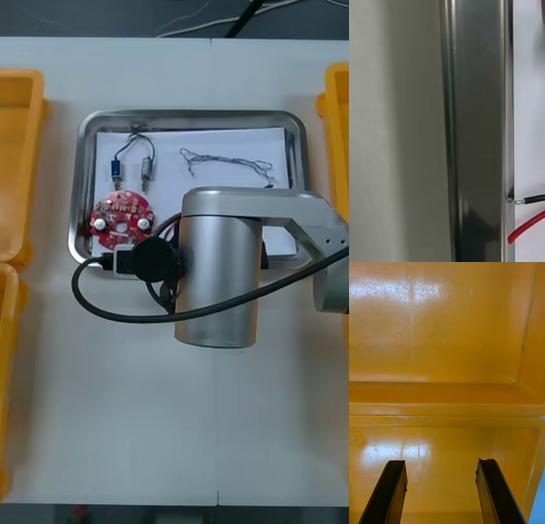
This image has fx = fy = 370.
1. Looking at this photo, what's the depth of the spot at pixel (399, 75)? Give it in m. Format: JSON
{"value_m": 0.101}
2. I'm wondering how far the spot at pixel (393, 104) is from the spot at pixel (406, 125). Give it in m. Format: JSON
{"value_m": 0.007}
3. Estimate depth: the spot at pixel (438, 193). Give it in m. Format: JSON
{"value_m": 0.109}
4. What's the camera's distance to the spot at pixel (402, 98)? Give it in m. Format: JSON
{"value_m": 0.102}
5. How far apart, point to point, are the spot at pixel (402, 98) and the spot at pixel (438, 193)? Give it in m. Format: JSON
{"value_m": 0.029}
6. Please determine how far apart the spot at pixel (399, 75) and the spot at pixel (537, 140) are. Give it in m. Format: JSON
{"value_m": 0.045}
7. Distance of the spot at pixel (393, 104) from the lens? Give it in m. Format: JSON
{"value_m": 0.102}
